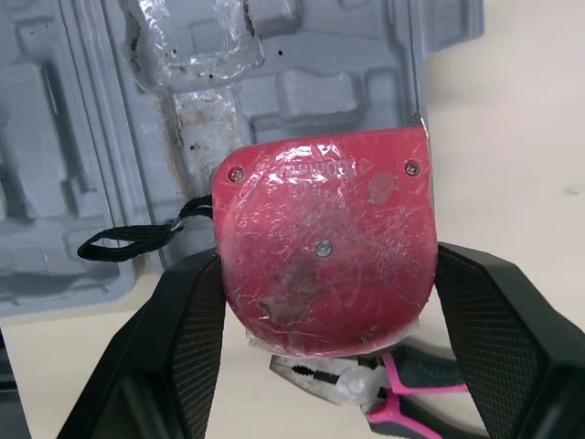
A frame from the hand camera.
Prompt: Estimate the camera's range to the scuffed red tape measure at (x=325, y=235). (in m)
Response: 0.090

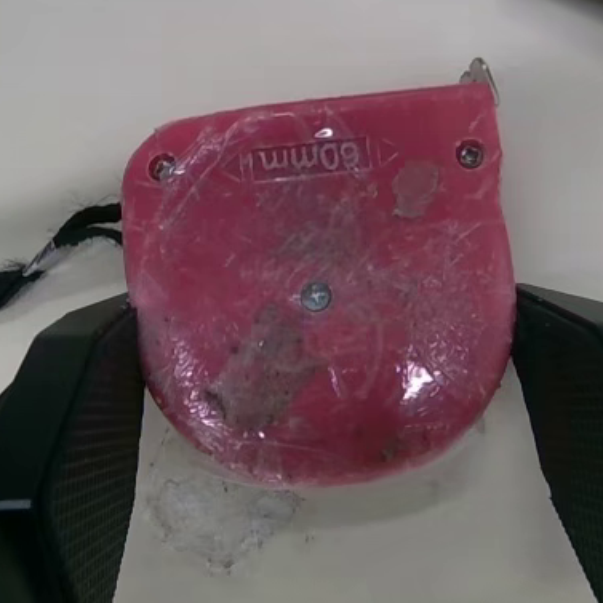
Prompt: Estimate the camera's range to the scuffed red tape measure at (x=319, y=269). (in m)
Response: 0.090

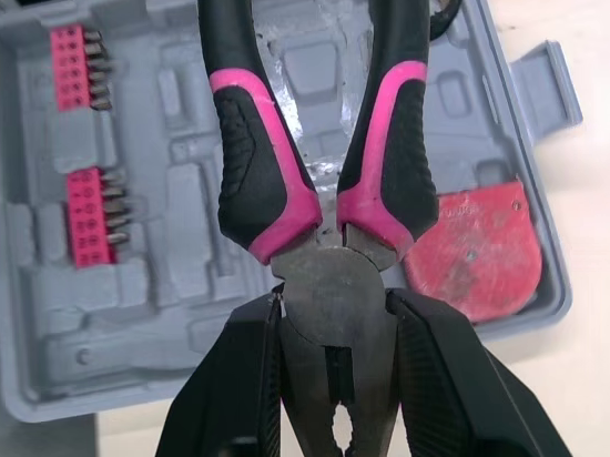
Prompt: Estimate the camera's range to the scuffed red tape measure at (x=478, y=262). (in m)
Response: 0.182

